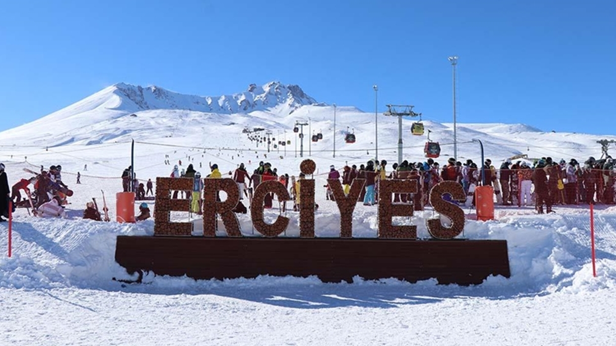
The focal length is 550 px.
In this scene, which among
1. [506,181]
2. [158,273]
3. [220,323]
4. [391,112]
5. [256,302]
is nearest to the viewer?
[220,323]

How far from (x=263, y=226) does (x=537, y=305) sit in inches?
250

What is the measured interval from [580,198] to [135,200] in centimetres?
1657

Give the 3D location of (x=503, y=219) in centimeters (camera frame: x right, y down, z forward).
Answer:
(514, 123, 1431)

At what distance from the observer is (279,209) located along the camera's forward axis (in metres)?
18.0

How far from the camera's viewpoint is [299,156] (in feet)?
224

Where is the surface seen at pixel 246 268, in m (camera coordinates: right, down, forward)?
(-1.45, 2.23, 12.78)

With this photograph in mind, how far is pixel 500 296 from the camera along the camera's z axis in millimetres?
11294

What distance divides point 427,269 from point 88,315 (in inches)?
292

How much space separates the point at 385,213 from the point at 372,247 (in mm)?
928

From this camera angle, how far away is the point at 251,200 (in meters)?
13.4

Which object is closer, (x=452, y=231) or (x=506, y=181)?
(x=452, y=231)

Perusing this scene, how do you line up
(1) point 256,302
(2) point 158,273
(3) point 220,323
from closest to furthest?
1. (3) point 220,323
2. (1) point 256,302
3. (2) point 158,273

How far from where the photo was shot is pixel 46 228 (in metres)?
13.2

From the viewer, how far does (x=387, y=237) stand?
43.2 feet

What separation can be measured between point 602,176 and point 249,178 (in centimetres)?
1176

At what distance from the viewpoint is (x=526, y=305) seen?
10137 mm

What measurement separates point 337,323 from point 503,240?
5.80 m

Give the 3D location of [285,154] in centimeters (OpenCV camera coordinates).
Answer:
(-294, -232, 7040)

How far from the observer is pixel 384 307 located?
10.3 metres

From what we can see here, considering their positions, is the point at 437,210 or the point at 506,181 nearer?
the point at 437,210

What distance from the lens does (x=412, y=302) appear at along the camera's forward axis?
10762 mm

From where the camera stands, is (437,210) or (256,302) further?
(437,210)
